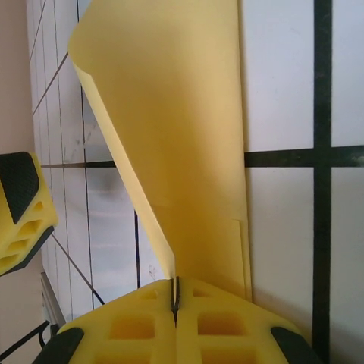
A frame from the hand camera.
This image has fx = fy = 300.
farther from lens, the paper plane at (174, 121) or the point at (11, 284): the point at (11, 284)
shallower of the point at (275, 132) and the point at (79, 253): the point at (275, 132)
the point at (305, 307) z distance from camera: 2.6 in
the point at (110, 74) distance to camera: 4.1 in
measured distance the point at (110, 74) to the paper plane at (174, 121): 1.2 in
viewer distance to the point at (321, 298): 2.5 in
